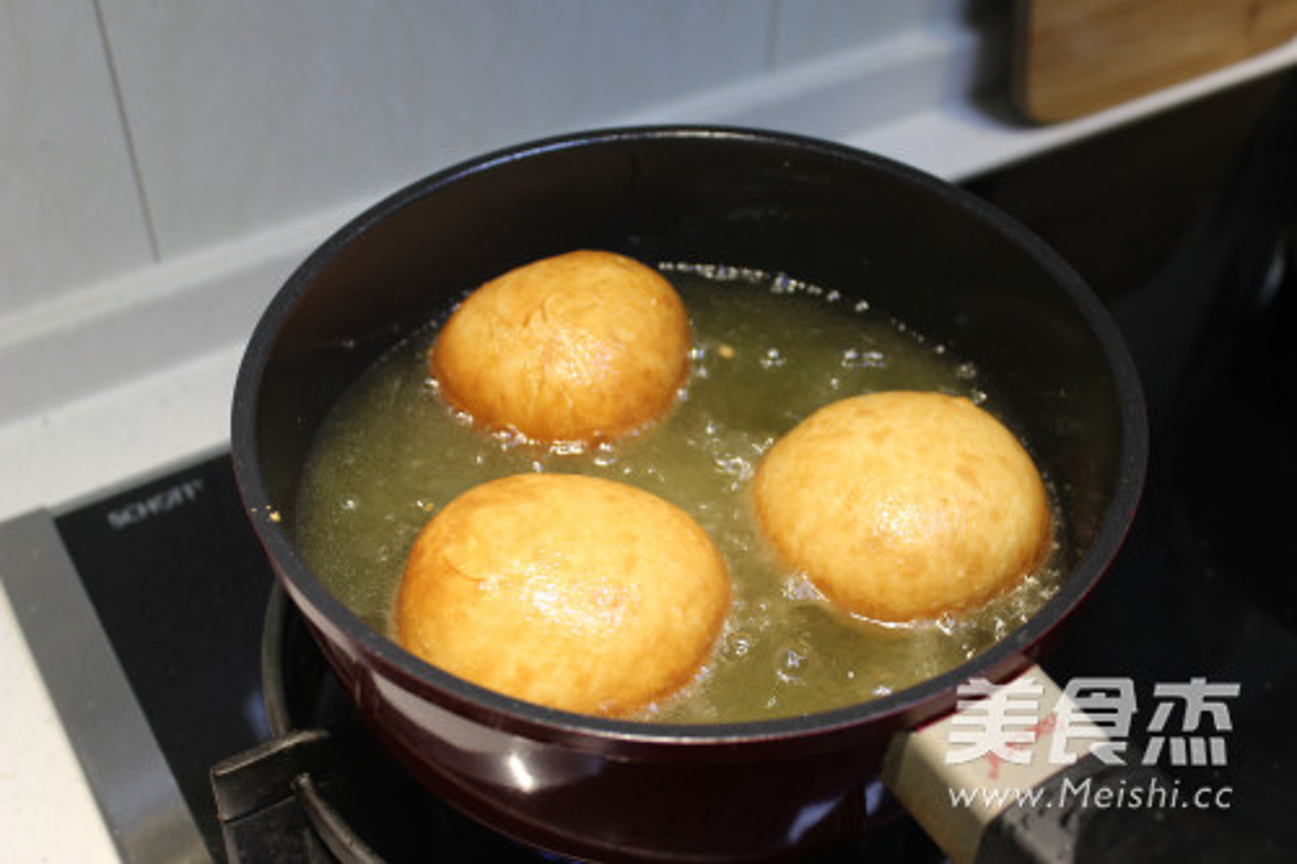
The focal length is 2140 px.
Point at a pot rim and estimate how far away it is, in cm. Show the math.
Location: (699, 732)
Opposite edges: (239, 460), (1142, 483)
Apparent size = sqrt((1142 - 239)^2 + (483 - 460)^2) = 903 px
True size ≈ 19.6 cm
Distance = focal length * true size / apparent size = 2140 * 19.6 / 903 = 46.4 cm
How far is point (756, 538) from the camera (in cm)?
54.5
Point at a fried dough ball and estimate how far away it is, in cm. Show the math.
Location: (564, 592)
Opposite edges: (403, 579), (727, 605)
Apparent size = sqrt((727 - 403)^2 + (605 - 579)^2) = 325 px
True size ≈ 7.6 cm
Distance = focal length * true size / apparent size = 2140 * 7.6 / 325 = 50.0 cm
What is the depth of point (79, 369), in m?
0.659
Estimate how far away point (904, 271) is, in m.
0.612
